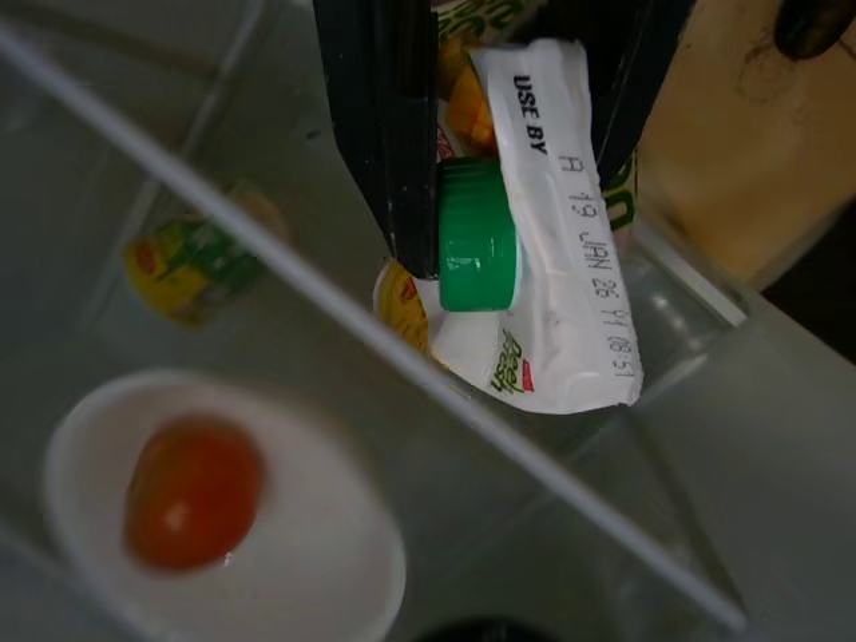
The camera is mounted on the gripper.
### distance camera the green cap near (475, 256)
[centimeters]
8.4 cm.

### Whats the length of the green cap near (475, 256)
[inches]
1.0 in.

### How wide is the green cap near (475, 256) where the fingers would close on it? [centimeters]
1.2 cm.

